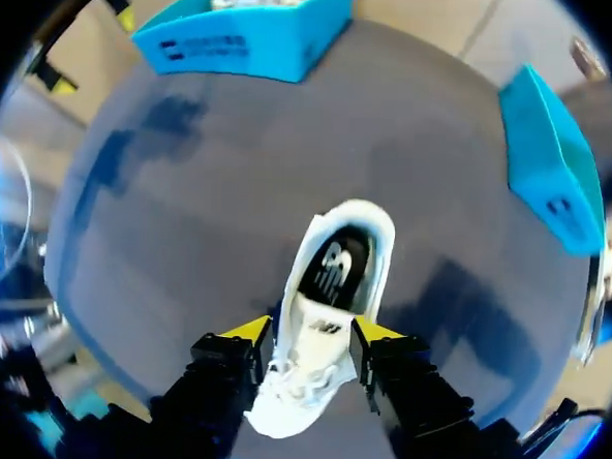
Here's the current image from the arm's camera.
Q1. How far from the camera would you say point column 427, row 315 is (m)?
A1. 0.238 meters

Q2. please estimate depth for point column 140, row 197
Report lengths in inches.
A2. 10.7 inches

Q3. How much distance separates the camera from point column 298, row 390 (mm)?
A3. 154 millimeters

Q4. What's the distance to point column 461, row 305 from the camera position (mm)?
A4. 237 millimeters

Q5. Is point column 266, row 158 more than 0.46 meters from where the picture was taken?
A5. no

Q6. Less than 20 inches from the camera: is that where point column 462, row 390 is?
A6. yes

